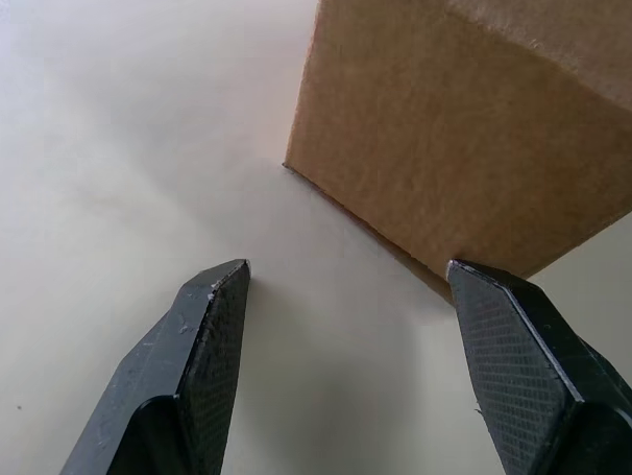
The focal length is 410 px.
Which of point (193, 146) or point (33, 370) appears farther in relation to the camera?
point (193, 146)

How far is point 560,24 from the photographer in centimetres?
6.6

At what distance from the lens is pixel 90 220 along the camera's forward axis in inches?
4.14

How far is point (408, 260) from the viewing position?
118mm

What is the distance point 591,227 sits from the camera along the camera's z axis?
0.075 m

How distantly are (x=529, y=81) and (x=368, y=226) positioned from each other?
2.41 inches

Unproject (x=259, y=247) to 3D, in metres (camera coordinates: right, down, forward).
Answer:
(-0.015, 0.003, 0.110)

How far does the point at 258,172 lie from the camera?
12.1 cm

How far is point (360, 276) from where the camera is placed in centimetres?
11.2

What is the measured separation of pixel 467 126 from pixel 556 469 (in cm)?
5.8

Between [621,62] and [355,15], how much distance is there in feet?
0.142

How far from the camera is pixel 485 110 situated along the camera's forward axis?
72 millimetres

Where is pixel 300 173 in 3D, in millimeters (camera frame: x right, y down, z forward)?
(-4, -19, 120)

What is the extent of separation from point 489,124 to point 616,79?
0.062 feet

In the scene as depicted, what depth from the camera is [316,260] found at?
0.366ft

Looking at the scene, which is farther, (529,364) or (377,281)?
(377,281)

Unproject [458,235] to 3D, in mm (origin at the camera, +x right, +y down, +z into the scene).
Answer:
(33, 0, 95)

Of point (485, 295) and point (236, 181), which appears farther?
point (236, 181)

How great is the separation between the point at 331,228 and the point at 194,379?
0.064 m

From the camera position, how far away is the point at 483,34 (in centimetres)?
6.5
